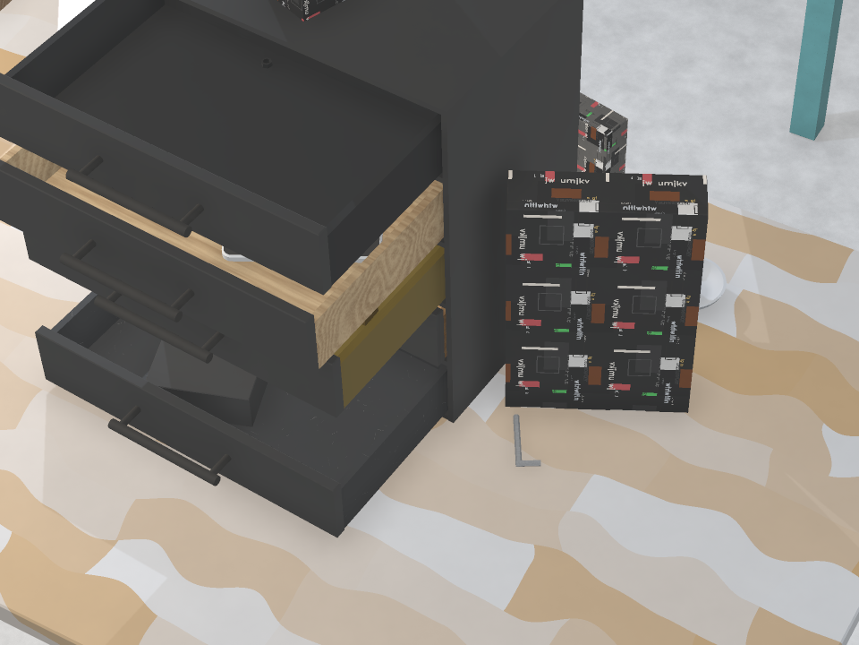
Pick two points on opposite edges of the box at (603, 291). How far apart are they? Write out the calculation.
Physical size ≈ 18.9 cm
Edge pixels: (506, 288), (700, 294)
Size in the image = √((700 − 506)² + (294 − 288)²) = 194 px
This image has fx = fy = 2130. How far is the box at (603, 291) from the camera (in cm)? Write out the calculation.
Depth = focal length × physical size ÷ size in the image = 2130 × 18.9 ÷ 194 = 207.5 cm
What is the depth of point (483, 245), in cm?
207.9
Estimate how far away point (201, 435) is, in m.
2.122
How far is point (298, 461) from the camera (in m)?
2.065
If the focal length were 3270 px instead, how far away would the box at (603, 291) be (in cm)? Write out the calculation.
Depth = focal length × physical size ÷ size in the image = 3270 × 18.9 ÷ 194 = 318.6 cm
